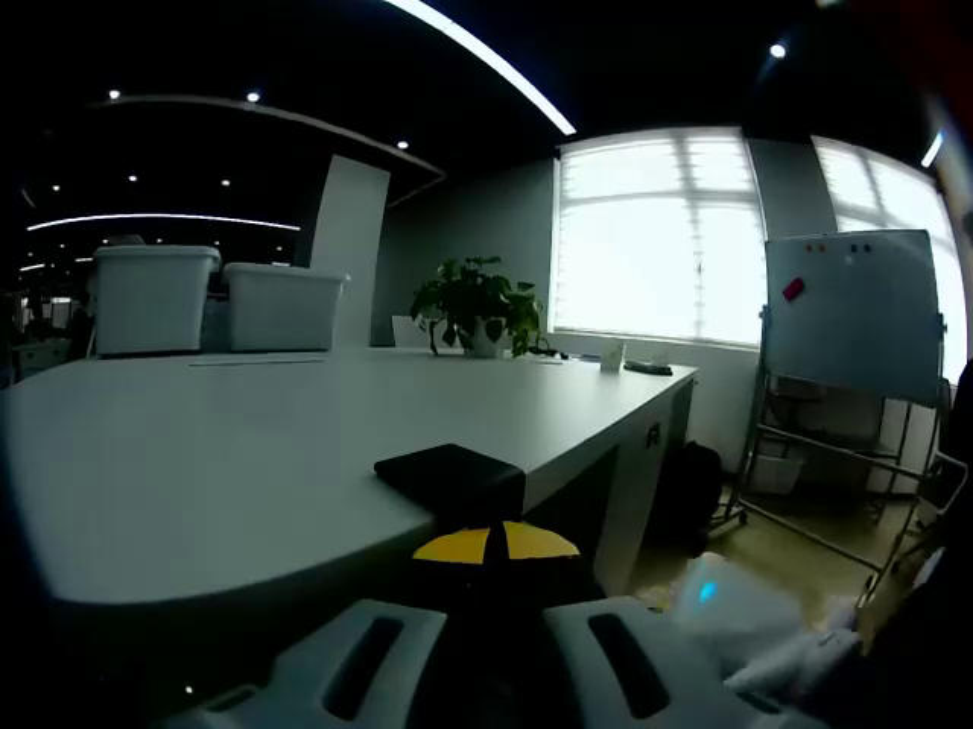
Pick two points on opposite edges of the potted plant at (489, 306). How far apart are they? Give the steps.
Real size ~ 41.1 cm
Edge pixels: (412, 306), (540, 306)
Size in the image = 540 - 412 = 128 px
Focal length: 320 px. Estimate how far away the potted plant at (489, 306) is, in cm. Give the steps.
Distance = focal length * real size / size in the image = 320 * 41.1 / 128 = 102.8 cm
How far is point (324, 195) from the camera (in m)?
2.753
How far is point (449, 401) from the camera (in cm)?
32.9
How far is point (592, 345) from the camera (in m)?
2.465
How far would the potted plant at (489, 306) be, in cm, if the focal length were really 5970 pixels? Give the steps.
Distance = focal length * real size / size in the image = 5970 * 41.1 / 128 = 1916.9 cm
